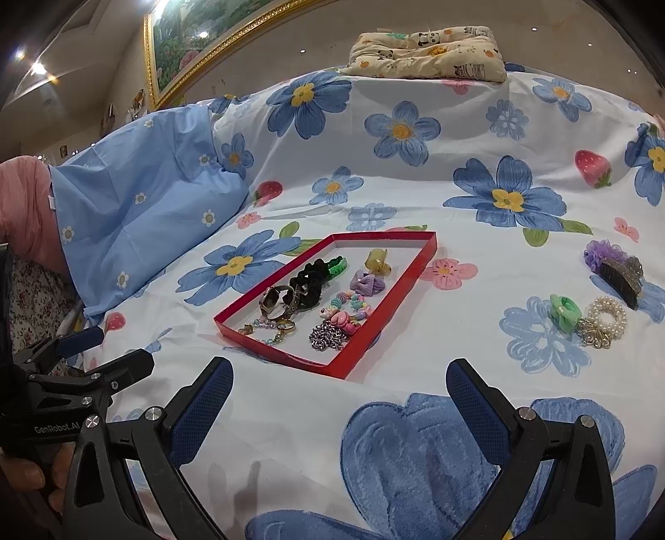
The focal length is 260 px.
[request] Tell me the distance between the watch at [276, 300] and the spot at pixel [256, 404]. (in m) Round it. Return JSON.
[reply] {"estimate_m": 0.20}
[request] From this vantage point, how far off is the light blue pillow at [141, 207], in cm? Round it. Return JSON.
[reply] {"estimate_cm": 64}
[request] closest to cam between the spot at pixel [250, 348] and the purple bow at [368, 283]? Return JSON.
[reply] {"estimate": "spot at pixel [250, 348]"}
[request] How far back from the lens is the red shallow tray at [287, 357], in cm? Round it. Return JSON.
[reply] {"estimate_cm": 22}
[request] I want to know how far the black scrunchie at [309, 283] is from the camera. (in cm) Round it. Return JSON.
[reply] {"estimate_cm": 35}
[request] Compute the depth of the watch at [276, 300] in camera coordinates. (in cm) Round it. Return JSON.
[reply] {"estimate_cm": 36}
